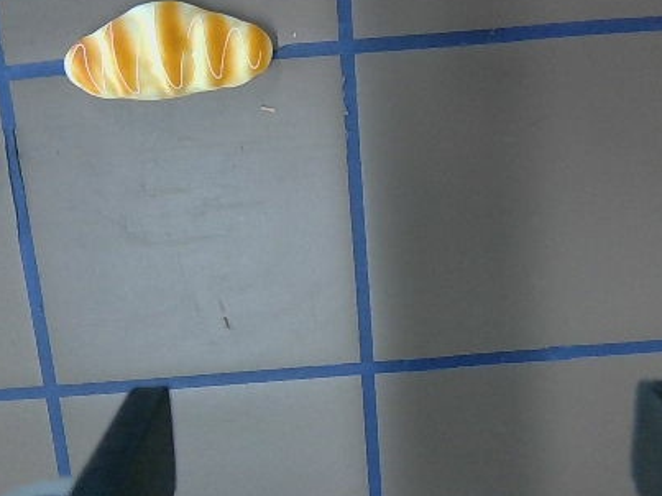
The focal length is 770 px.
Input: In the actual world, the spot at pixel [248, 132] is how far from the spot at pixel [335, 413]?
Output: I'd say 22.2 cm.
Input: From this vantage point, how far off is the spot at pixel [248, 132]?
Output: Maybe 53.3 cm.
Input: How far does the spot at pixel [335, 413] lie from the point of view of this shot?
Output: Close to 59.0 cm.
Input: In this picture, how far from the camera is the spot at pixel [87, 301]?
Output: It's 56.7 cm away.
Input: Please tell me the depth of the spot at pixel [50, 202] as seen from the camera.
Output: Somewhere near 54.7 cm.
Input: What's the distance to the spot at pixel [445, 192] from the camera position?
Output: Its depth is about 54.4 cm.
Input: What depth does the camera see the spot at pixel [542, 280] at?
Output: Approximately 56.1 cm.
